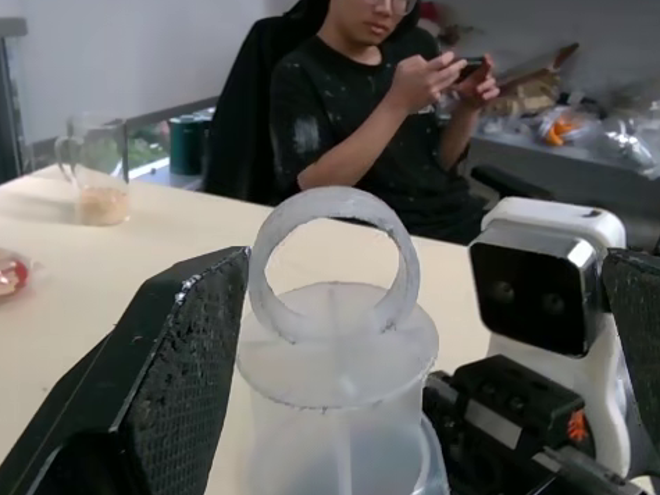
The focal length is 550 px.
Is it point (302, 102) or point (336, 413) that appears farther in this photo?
point (302, 102)

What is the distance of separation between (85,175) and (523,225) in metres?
0.574

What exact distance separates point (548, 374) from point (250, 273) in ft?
0.416

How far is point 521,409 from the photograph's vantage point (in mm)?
165

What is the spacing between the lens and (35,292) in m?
0.520

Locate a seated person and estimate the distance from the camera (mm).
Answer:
(374,113), 982 mm

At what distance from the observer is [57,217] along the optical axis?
0.659 metres

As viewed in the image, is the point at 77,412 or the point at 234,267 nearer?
the point at 77,412

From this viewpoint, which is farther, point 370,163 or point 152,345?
point 370,163

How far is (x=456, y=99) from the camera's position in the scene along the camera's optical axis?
106.2cm

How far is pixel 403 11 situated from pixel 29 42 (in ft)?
2.129

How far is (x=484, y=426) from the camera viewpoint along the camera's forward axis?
0.170 metres

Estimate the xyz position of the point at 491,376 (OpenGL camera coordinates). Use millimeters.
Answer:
(53, -42, -177)

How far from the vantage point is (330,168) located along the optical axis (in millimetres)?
1007

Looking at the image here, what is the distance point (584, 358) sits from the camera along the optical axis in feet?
0.602

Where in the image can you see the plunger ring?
(336, 255)

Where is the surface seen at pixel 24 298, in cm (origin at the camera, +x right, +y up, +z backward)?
(-27.2, -4.5, -51.0)

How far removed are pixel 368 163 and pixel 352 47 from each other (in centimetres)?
22.8

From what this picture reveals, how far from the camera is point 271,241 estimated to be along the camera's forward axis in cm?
12.3
